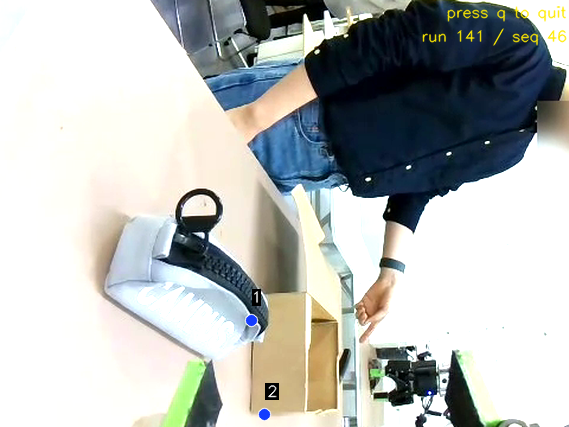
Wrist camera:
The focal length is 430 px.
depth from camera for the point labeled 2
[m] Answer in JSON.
{"value_m": 0.64}
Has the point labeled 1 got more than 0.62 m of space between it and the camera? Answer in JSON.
{"value": false}
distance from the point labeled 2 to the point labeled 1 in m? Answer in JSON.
{"value_m": 0.27}
